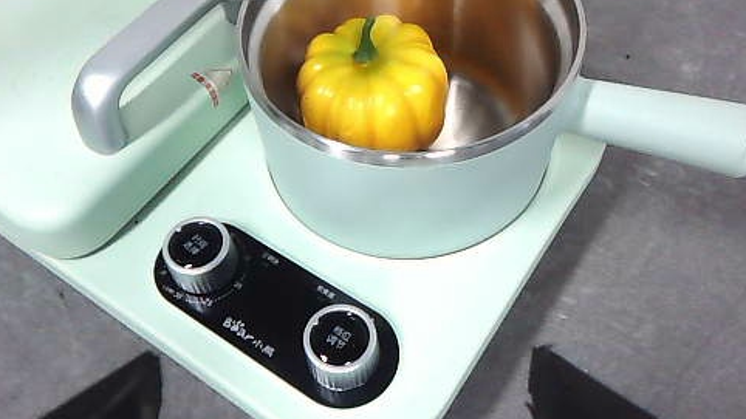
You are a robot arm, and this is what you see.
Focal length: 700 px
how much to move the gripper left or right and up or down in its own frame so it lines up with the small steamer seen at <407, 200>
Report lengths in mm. You'd move 28 mm right and 35 mm down.
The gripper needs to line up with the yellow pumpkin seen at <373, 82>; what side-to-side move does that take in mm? I'd say 16 mm right.
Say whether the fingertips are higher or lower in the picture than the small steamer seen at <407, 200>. The fingertips are lower in the picture.
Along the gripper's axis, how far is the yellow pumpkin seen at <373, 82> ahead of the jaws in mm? 241 mm more.
